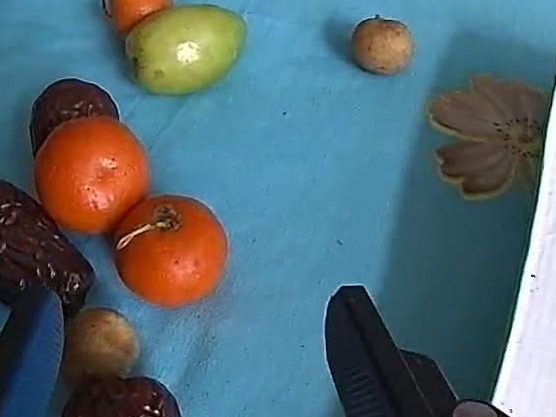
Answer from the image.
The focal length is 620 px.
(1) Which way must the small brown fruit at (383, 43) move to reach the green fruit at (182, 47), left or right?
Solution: left
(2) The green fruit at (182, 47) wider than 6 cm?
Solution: no
